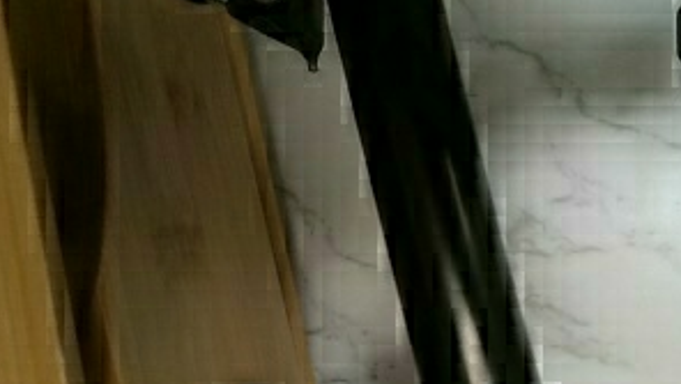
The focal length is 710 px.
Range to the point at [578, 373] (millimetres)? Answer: roughly 206 millimetres
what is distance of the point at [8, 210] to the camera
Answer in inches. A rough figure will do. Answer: roughly 4 inches
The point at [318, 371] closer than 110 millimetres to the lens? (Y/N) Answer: N
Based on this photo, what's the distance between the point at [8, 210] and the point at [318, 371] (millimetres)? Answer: roughly 141 millimetres
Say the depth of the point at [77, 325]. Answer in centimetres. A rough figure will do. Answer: roughly 10 centimetres
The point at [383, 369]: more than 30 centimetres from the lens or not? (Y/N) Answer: N
